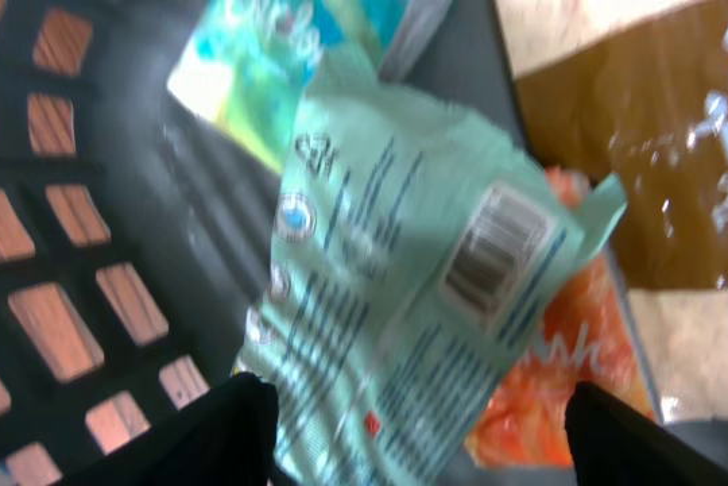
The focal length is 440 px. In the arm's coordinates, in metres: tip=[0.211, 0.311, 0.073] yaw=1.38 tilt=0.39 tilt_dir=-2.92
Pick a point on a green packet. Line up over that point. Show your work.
Green packet: at (432, 245)
Going straight down, the gripper lands at: (419, 382)
Gap right in the picture ≈ 0.004 m
Gap up in the picture ≈ 0.033 m
Picture right, in the arm's axes = (cos(yaw), sin(yaw)) = (cos(1.38), sin(1.38)) = (0.190, 0.982)
Picture up, in the arm's axes = (-sin(yaw), cos(yaw)) = (-0.982, 0.190)
Move = gap right × picture right + gap up × picture up = 0.004 × (0.190, 0.982) + 0.033 × (-0.982, 0.190) = (-0.032, 0.010) m
Target = tip + move = (0.211, 0.311) + (-0.032, 0.010) = (0.179, 0.321) m
Distance to move = √((-0.032)² + 0.010²) = 0.034 m
Lined up already (within 0.02 m)? 0.034 ≥ 0.02, so no
